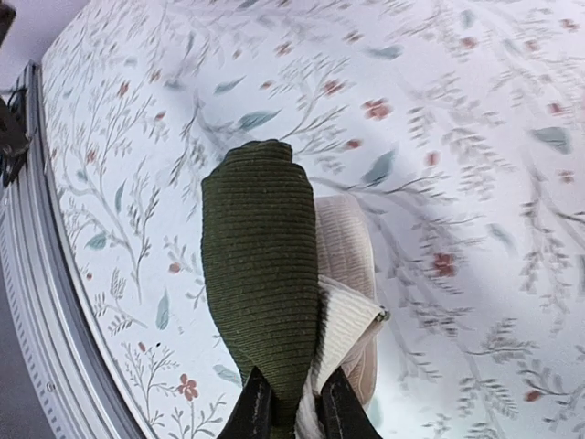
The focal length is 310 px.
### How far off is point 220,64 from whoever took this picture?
Roughly 23.6 cm.

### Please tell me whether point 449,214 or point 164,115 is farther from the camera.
It would be point 164,115.

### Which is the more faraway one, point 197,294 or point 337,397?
It's point 197,294.

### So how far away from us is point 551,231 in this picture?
Point 551,231 sits about 14.0 cm away.

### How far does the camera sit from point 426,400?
14.4 cm.

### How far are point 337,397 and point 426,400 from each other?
11.7 cm

